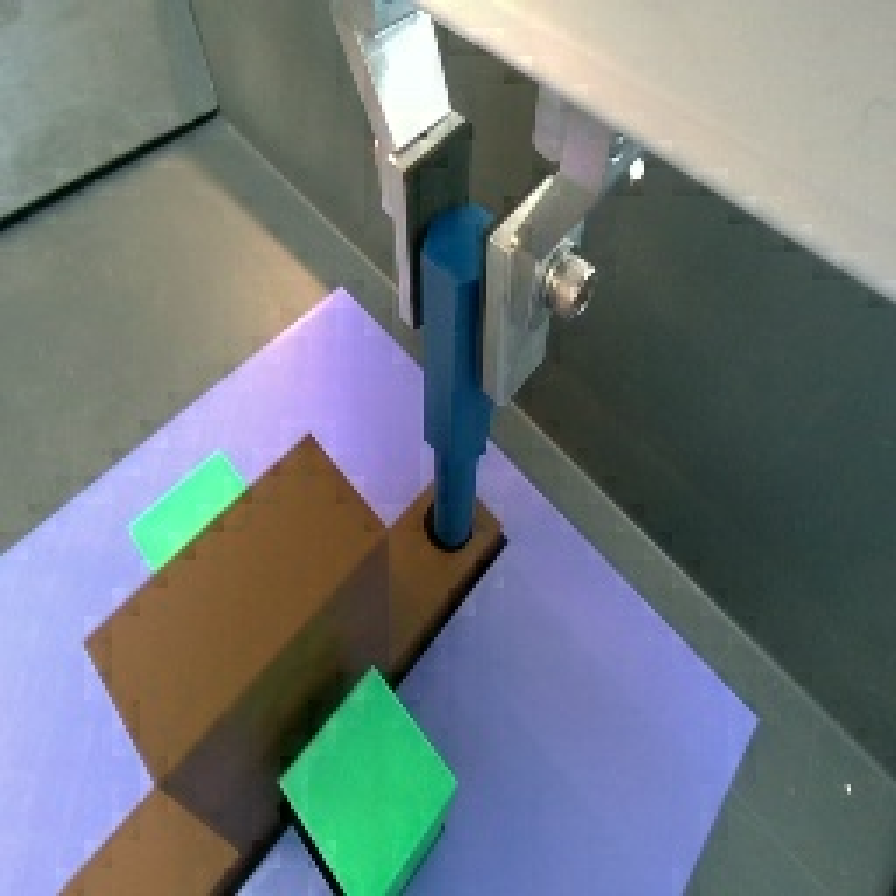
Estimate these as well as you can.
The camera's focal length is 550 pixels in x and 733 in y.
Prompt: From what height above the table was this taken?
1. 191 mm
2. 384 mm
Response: 1

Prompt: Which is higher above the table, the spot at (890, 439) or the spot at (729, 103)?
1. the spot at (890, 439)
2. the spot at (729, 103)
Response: 2

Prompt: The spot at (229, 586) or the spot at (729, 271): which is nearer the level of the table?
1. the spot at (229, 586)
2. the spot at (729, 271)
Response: 2

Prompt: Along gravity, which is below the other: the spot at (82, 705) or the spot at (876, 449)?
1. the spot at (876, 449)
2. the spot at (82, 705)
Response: 2

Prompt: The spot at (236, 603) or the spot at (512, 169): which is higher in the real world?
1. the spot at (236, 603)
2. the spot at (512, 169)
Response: 1

